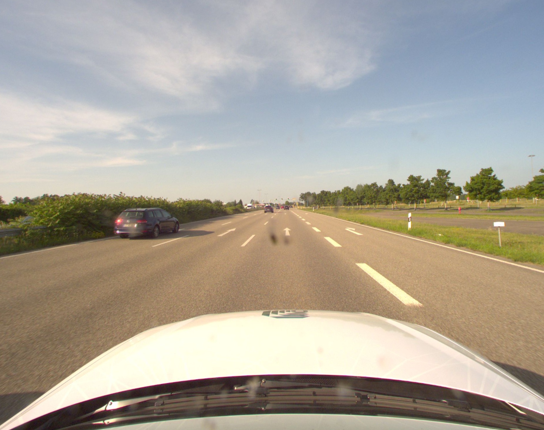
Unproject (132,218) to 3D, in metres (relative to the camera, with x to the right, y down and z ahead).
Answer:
(-5.95, 0.14, 12.27)

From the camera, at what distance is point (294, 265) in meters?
7.13

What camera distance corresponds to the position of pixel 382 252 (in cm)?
884

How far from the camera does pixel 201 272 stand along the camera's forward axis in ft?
21.8

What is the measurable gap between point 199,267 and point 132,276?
4.95 ft

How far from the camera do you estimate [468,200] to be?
7256 centimetres

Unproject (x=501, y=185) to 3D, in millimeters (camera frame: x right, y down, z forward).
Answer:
(36927, -4745, 43709)

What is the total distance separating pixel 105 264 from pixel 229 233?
8641 millimetres

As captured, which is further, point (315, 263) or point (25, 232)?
point (25, 232)

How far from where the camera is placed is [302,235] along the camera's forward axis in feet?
46.2

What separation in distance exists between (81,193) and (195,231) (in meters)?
6.27

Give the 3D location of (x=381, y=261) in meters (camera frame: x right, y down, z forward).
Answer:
(2.88, 1.20, 7.32)

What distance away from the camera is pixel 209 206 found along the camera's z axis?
3880 cm

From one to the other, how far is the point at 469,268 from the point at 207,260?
21.8ft

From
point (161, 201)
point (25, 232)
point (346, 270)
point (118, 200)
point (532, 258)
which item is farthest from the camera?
point (161, 201)

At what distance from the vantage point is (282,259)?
796 cm

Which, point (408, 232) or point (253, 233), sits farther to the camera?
point (253, 233)

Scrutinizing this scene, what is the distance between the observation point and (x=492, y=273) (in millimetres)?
6057

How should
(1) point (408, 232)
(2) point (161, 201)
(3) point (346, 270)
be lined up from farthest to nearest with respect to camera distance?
(2) point (161, 201) → (1) point (408, 232) → (3) point (346, 270)

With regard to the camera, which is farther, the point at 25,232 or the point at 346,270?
the point at 25,232

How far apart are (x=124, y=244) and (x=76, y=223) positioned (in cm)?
425

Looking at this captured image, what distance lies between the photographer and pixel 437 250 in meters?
9.03

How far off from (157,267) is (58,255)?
4.63 meters
